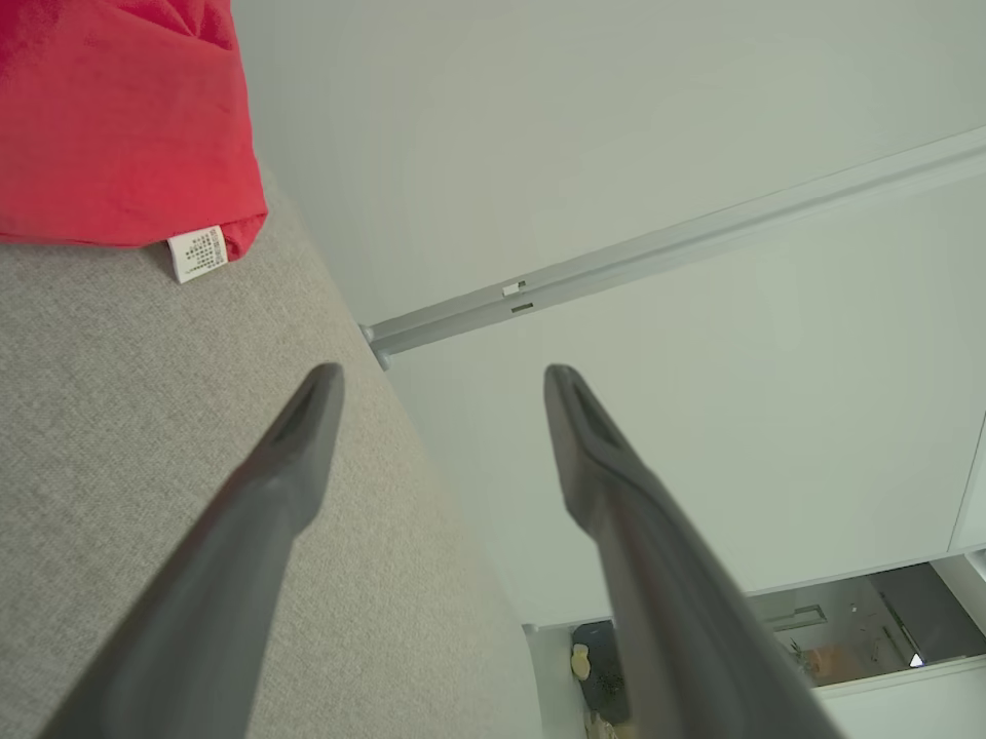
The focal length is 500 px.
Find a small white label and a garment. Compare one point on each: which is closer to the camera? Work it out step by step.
Small white label: pixel (201, 244), depth: about 23.1 cm
Garment: pixel (37, 119), depth: about 13.2 cm
Depths: 13.2 < 23.1
Closer to the camera: garment
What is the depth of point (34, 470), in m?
0.15
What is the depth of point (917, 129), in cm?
54.8
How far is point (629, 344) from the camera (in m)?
0.73
